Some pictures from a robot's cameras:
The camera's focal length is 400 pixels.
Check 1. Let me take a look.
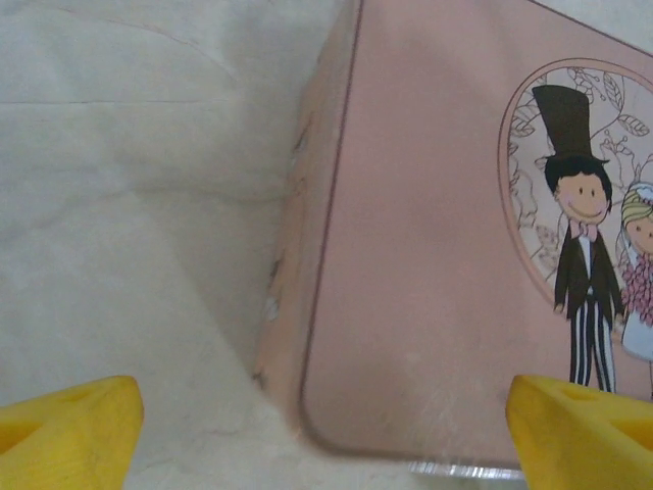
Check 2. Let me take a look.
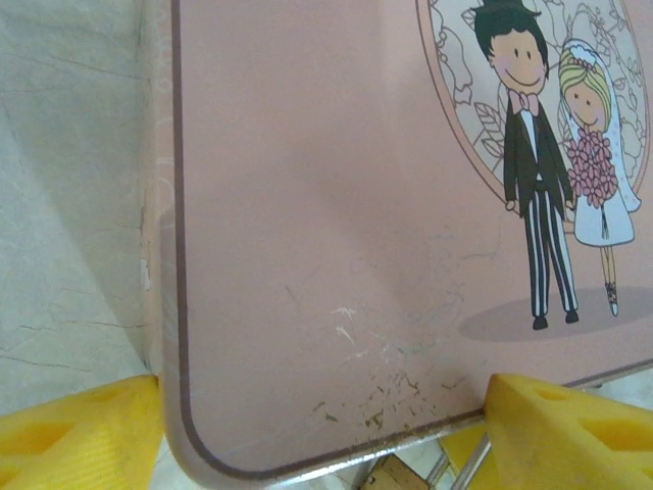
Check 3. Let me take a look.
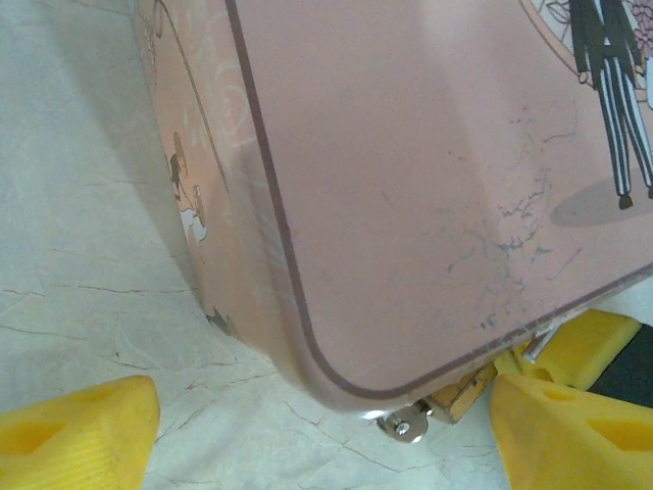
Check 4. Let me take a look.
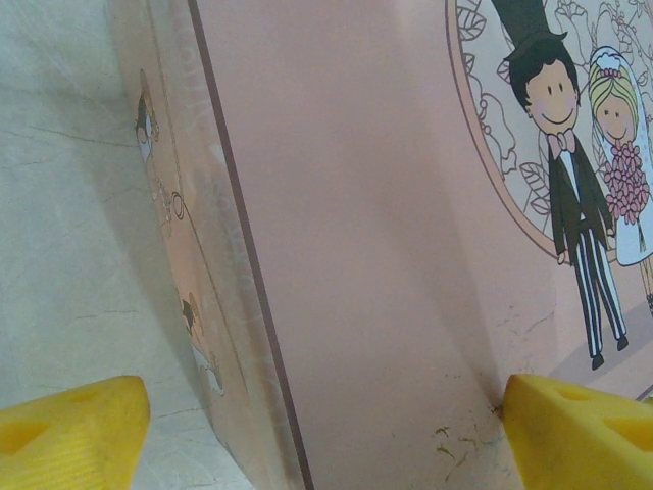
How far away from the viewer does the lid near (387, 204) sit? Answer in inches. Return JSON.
{"answer_in": 3.1}
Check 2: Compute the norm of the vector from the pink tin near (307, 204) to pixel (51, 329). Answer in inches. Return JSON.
{"answer_in": 3.9}
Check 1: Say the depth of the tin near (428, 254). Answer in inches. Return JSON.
{"answer_in": 4.8}
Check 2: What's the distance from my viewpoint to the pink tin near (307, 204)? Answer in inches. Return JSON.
{"answer_in": 3.4}
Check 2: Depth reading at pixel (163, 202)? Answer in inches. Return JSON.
{"answer_in": 2.9}
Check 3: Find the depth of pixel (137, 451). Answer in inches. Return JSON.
{"answer_in": 3.3}
